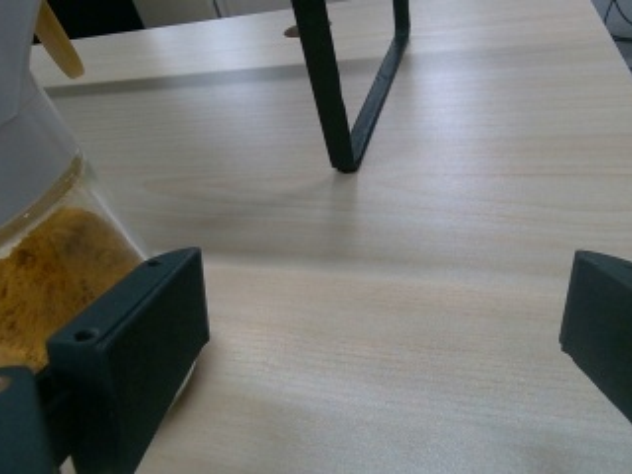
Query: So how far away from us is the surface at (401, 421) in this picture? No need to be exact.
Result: 10 centimeters
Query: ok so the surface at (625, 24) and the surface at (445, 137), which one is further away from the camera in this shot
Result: the surface at (625, 24)
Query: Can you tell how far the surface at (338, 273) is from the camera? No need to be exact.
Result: 13 centimeters
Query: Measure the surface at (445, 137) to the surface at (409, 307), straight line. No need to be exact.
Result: 9 centimeters
